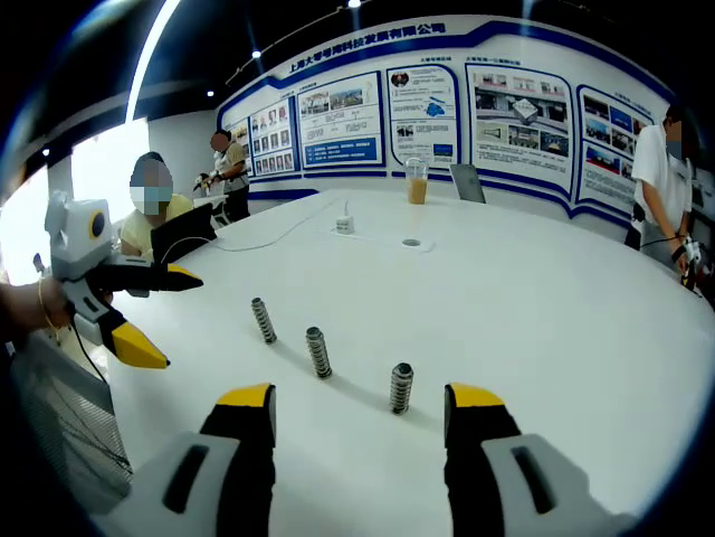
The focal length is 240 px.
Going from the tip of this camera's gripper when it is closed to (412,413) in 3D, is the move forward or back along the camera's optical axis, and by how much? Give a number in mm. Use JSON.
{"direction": "forward", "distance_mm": 48}

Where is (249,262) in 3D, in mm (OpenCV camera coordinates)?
(-239, -31, 463)

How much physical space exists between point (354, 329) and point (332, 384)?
8.1cm

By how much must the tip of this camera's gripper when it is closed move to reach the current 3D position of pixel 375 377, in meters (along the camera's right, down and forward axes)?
(0.010, 0.035, 0.086)

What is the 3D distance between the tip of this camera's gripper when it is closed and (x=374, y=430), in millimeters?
74

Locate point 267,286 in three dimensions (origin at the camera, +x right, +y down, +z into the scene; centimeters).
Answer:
(-15.7, 1.7, 37.1)

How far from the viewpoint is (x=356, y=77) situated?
180.3 cm

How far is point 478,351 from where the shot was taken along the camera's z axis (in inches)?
8.87

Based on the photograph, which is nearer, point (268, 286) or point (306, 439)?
point (306, 439)

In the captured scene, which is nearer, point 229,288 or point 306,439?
point 306,439

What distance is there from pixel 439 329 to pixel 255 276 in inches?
12.85

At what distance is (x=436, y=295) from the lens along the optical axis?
1.065ft

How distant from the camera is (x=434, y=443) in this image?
0.14 m

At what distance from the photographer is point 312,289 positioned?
358mm

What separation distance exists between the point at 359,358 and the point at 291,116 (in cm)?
323.1

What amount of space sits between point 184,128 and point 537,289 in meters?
5.25

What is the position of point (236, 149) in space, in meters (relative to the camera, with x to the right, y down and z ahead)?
(-1.256, -1.278, 1.864)

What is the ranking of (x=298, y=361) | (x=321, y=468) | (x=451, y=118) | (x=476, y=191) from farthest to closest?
(x=451, y=118), (x=476, y=191), (x=298, y=361), (x=321, y=468)

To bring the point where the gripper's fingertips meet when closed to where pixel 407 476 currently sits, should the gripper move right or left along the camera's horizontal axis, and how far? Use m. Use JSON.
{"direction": "right", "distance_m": 0.029}

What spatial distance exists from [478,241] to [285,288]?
0.44m

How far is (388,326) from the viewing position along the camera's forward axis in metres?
0.28

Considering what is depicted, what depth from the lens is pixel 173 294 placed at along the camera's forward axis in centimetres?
36.2

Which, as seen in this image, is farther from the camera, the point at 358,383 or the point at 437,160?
the point at 437,160

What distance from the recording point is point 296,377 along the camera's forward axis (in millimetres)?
214

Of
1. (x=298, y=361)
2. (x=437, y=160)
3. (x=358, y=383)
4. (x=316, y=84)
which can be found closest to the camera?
(x=358, y=383)

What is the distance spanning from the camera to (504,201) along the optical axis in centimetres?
173.1

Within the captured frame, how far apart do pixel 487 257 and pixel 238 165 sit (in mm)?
2365
